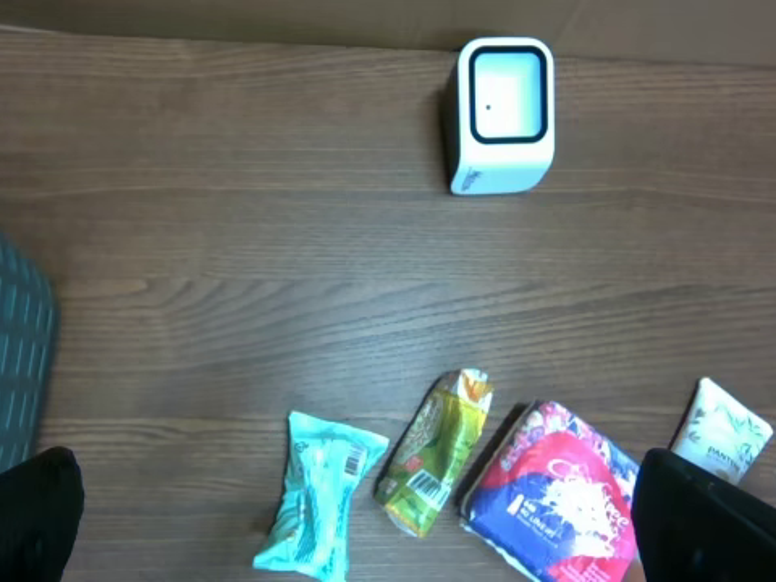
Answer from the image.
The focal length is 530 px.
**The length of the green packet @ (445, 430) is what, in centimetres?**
Approximately 13.6 centimetres

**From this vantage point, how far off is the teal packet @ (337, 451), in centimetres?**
Approximately 43.1 centimetres

